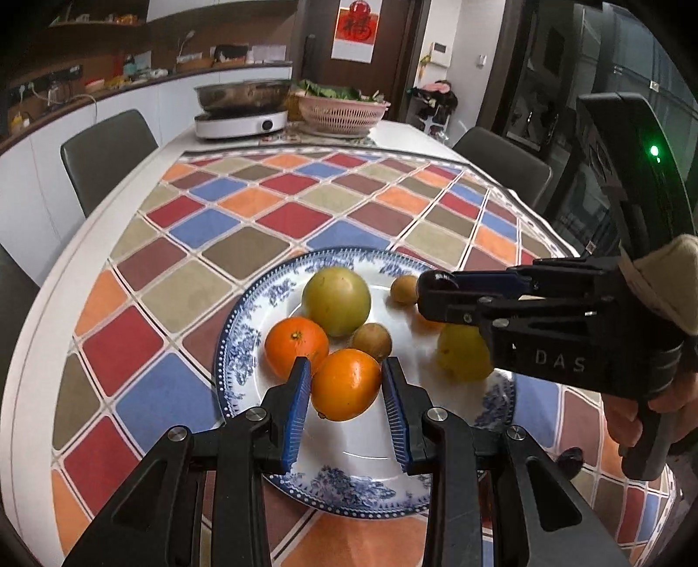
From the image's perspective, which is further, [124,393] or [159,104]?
[159,104]

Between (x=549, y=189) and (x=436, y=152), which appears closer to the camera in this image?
(x=436, y=152)

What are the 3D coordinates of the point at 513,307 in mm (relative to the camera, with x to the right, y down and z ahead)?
(69, 4, 95)

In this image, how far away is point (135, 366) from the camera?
0.489 feet

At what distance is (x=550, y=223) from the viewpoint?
3.666 ft

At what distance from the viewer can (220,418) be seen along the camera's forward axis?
5.58 inches

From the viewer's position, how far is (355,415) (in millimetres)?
116

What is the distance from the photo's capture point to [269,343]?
153 millimetres

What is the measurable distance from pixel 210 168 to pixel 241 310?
355 mm

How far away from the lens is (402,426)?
0.078 metres

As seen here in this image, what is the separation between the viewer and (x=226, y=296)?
0.208 meters

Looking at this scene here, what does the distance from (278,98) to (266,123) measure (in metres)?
0.084

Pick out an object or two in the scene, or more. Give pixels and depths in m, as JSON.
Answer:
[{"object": "smaller tangerine", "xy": [296, 347], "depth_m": 0.150}, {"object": "large green-yellow fruit", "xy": [337, 301], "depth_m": 0.170}, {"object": "brown kiwi-like fruit", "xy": [372, 342], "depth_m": 0.165}, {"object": "blue-and-white plate", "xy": [244, 332], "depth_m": 0.174}]

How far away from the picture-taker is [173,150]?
0.473m

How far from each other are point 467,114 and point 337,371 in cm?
211.5

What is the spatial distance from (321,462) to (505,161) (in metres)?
0.819

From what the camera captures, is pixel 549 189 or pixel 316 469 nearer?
pixel 316 469

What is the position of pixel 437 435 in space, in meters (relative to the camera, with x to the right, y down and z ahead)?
(0.028, 0.043, 0.072)
